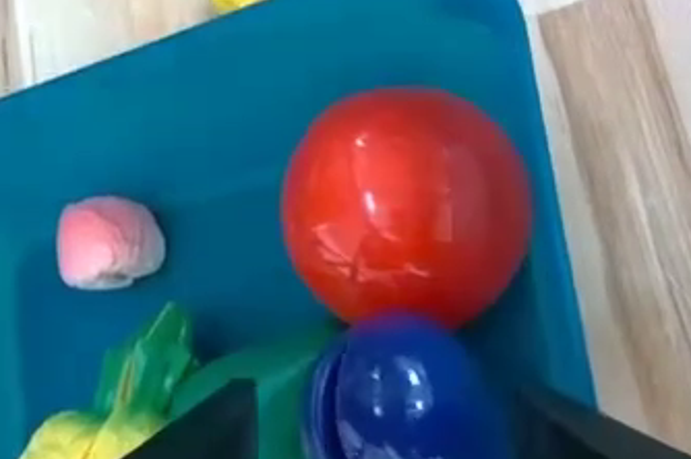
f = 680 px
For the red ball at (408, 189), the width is fifty-two millimetres.
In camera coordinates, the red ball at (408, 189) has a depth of one hundred thirty-one millimetres.
